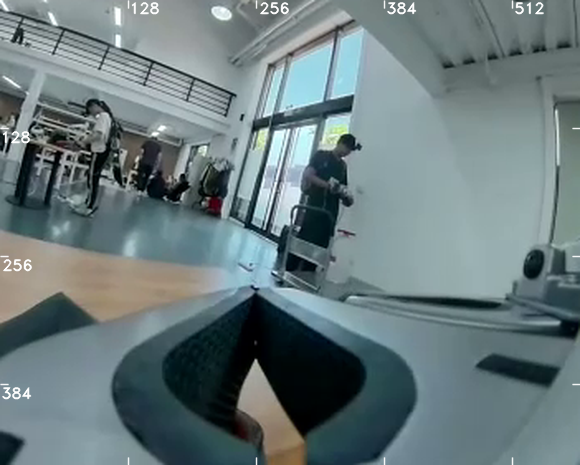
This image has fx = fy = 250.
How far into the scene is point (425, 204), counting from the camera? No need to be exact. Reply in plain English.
Point (425, 204) lies at roughly 2.5 meters from the camera.
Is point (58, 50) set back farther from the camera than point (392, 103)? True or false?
True.
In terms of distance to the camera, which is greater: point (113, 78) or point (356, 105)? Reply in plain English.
Between point (113, 78) and point (356, 105), the object deeper in the scene is point (113, 78).
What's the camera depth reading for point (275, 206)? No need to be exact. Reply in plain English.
Point (275, 206) is at a depth of 4.9 meters.
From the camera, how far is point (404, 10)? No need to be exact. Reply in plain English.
Seen from the camera, point (404, 10) lies at a depth of 1.5 meters.
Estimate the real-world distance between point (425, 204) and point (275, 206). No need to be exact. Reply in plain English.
The actual distance between point (425, 204) and point (275, 206) is close to 2.9 meters.
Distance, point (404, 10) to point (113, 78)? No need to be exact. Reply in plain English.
A string stretched from point (404, 10) to point (113, 78) would measure 6.2 meters.
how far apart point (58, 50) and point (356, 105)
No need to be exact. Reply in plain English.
Straight-line distance, point (58, 50) to point (356, 105): 7.0 meters.
